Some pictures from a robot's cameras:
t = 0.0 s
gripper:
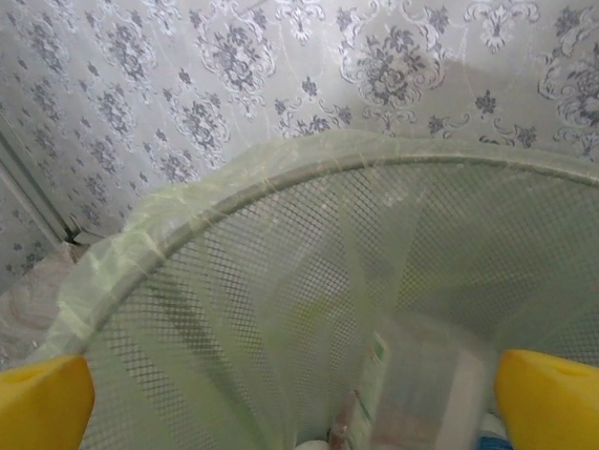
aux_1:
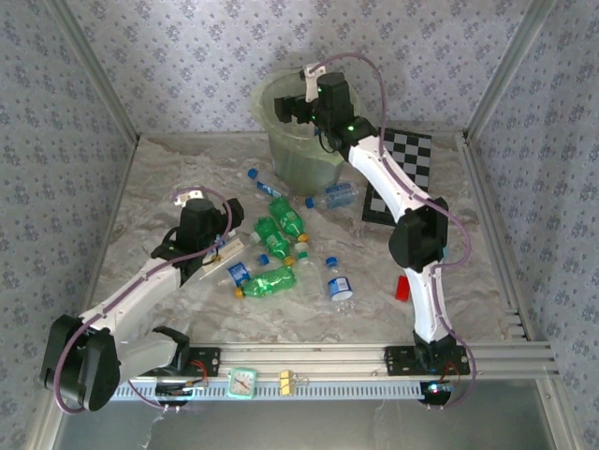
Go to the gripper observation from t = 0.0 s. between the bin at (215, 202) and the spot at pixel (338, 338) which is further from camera spot at pixel (338, 338)
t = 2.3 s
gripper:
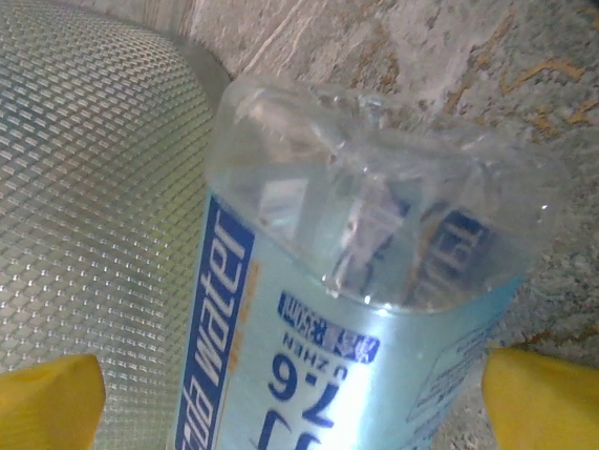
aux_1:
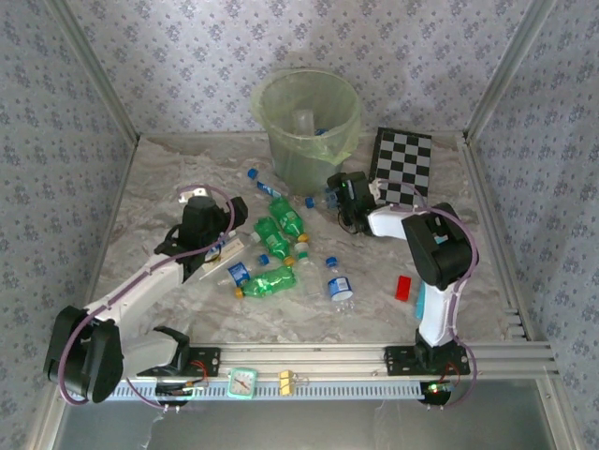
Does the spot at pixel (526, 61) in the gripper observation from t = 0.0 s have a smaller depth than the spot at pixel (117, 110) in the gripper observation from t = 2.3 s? no
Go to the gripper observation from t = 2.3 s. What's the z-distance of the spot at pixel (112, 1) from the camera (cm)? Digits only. 25.6
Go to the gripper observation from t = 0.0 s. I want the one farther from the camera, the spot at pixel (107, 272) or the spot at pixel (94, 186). spot at pixel (94, 186)
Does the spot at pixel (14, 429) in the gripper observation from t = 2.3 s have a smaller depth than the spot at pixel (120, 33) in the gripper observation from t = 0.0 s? yes
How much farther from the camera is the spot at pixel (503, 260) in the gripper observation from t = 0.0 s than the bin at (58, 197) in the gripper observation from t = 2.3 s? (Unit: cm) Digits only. 10.4
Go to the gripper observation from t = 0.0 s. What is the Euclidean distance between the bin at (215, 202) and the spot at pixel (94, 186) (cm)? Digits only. 42.3
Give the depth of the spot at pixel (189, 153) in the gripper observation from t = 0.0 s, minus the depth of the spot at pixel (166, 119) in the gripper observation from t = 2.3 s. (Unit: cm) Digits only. 25.1
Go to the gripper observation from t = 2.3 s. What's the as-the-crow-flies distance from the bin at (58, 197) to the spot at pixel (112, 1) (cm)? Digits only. 19.9
